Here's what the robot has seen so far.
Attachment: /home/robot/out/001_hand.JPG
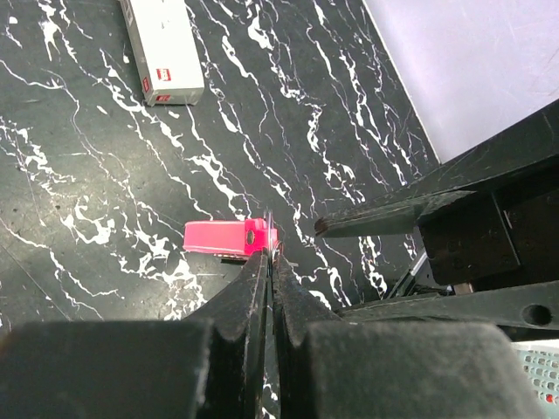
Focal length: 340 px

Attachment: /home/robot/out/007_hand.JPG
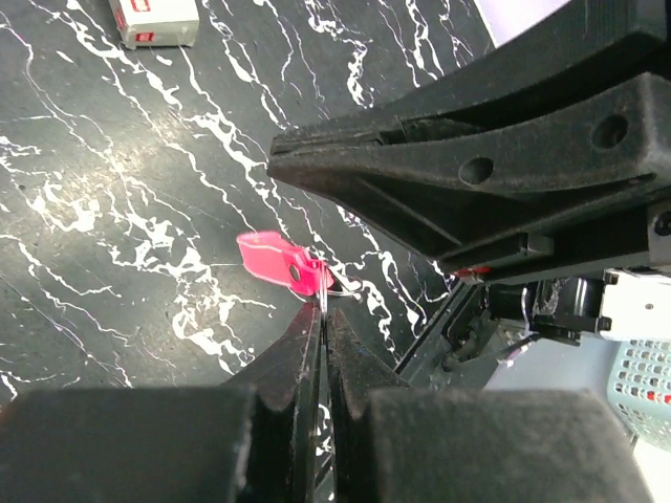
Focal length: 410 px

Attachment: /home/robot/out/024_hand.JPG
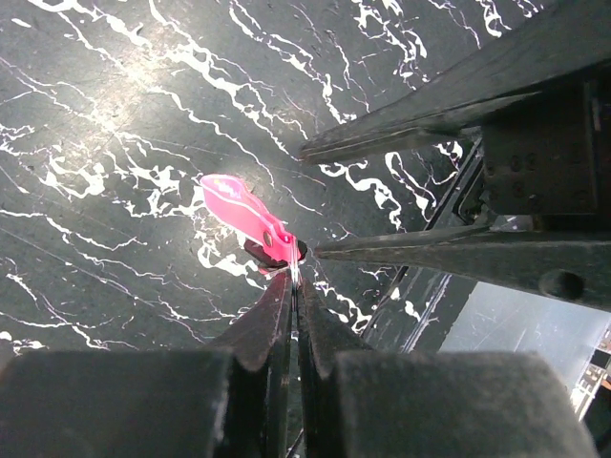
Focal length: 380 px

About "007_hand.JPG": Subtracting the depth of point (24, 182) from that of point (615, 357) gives 448 mm.
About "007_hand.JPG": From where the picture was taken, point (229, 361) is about 91 mm away.
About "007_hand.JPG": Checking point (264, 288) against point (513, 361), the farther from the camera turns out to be point (513, 361).
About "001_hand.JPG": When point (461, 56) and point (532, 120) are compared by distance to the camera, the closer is point (532, 120).
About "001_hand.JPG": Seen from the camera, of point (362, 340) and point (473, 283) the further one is point (473, 283).
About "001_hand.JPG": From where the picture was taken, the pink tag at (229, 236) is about 178 mm away.
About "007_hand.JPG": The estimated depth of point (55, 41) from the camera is 288 mm.
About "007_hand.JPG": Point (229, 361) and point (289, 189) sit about 310 mm from each other.
